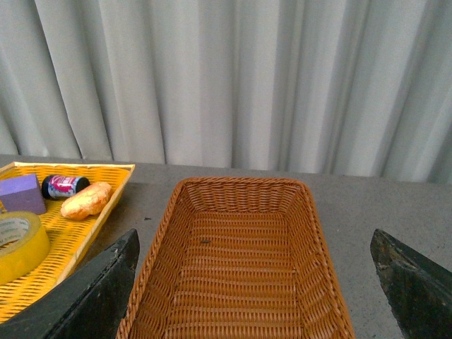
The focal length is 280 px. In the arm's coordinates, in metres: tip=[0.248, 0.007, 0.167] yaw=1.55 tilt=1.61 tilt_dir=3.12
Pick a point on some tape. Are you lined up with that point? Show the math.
Tape: pixel (18, 246)
Spot straight below the gripper: below the image
Gap right in the image ≈ -0.319 m
Gap up in the image ≈ 0.229 m
Image right, in the arm's axes = (cos(yaw), sin(yaw)) = (cos(1.55), sin(1.55)) = (0.021, 1.000)
Image up, in the arm's axes = (-sin(yaw), cos(yaw)) = (-1.000, 0.021)
Move = gap right × image right + gap up × image up = -0.319 × (0.021, 1.000) + 0.229 × (-1.000, 0.021) = (-0.236, -0.314) m
New position = tip + move = (0.248, 0.007) + (-0.236, -0.314) = (0.012, -0.307) m
Length of the move = √((-0.236)² + (-0.314)²) = 0.393 m
Lined up (within 0.02 m)? 0.393 ≥ 0.02, so no
